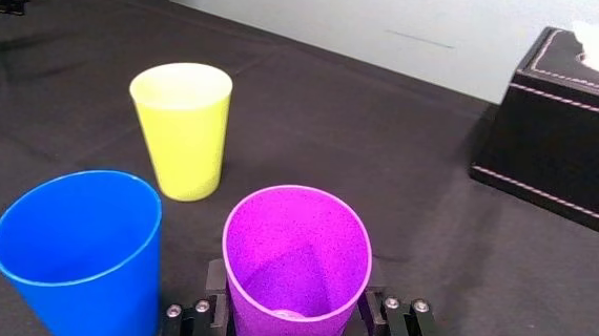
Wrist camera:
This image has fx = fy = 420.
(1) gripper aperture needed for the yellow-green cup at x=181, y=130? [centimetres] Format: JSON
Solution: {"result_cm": 5.4}
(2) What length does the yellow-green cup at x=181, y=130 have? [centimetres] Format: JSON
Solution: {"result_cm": 9.6}
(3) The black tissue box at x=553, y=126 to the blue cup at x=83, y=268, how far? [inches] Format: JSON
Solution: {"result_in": 12.0}
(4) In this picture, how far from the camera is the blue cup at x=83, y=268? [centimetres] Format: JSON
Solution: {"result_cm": 21.2}
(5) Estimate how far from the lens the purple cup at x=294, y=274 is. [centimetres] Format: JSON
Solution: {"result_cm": 19.7}
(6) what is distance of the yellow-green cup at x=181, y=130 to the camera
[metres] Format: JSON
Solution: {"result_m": 0.250}
